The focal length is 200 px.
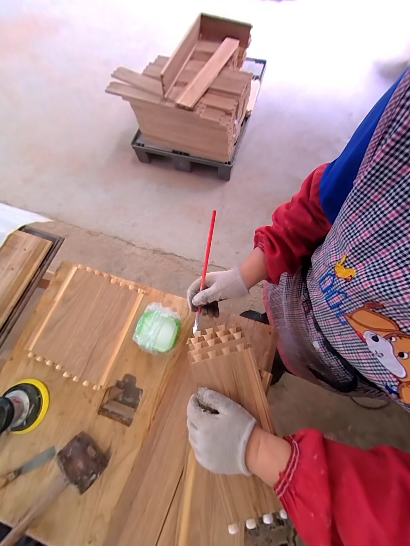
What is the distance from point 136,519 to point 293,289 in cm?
56.2

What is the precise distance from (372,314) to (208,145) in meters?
1.48

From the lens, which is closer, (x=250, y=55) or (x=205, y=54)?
(x=205, y=54)

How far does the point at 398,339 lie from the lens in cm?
20.5

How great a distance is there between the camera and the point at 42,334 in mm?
490

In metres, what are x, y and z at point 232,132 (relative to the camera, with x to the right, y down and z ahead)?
(0.187, -0.954, 1.347)

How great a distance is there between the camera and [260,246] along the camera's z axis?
0.40 meters

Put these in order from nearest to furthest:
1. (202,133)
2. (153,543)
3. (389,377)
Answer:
1. (389,377)
2. (153,543)
3. (202,133)

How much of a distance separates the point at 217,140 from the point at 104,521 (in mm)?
1707

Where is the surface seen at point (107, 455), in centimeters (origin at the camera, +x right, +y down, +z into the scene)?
(-22.7, 42.5, 46.0)

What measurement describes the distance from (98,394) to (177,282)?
852 mm

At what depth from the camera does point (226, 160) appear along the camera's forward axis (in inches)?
56.99

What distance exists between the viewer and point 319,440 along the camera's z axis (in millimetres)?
262

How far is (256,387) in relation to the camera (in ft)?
1.15

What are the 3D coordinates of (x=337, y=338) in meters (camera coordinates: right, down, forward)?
(0.193, 0.095, 0.288)

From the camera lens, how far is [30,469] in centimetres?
45.1

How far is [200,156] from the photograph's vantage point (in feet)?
4.77

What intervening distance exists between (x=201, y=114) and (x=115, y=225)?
36.73 inches

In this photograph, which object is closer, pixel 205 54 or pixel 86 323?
pixel 86 323

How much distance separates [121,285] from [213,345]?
0.993ft

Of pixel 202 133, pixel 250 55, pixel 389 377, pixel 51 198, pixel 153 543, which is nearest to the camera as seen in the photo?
pixel 389 377

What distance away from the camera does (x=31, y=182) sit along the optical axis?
59.10 inches

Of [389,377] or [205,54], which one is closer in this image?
[389,377]
